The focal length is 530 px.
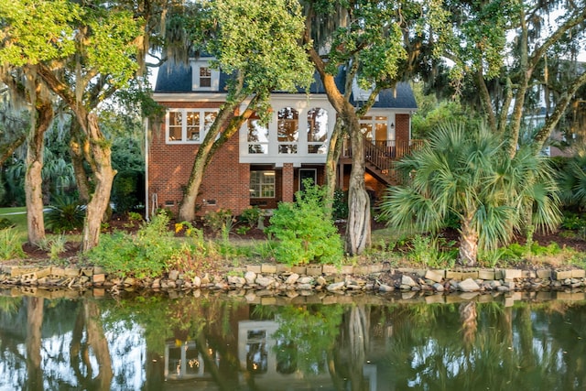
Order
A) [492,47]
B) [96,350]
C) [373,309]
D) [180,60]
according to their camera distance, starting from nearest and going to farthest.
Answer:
[96,350]
[373,309]
[492,47]
[180,60]

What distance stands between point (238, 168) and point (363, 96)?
5.40 m

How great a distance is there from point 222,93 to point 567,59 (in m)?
11.3

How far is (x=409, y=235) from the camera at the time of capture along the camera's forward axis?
13.1m

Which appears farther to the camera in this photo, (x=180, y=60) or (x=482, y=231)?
(x=180, y=60)

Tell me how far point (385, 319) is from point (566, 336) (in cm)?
270

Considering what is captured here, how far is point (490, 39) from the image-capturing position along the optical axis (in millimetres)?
11141

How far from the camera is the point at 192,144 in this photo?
63.1 feet

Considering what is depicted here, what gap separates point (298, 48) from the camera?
1065 cm

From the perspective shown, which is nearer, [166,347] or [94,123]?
[166,347]

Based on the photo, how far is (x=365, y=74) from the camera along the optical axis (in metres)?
11.0

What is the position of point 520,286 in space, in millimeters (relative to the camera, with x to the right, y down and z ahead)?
(4776, 1903, 11023)

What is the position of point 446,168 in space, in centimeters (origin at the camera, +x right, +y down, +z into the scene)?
(314, -54, 1077)

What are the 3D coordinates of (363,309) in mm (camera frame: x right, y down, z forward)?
(1264, 2049, 9477)

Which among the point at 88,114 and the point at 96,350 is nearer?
the point at 96,350

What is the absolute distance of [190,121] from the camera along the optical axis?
63.1 feet

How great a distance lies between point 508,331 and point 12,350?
725 cm

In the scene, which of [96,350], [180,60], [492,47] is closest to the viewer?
[96,350]

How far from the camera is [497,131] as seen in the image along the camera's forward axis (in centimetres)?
1354

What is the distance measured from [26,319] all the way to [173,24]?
30.5 ft

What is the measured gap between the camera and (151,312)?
29.9 ft

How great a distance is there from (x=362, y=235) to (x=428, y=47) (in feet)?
19.4

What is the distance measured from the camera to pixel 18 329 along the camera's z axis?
8281 millimetres
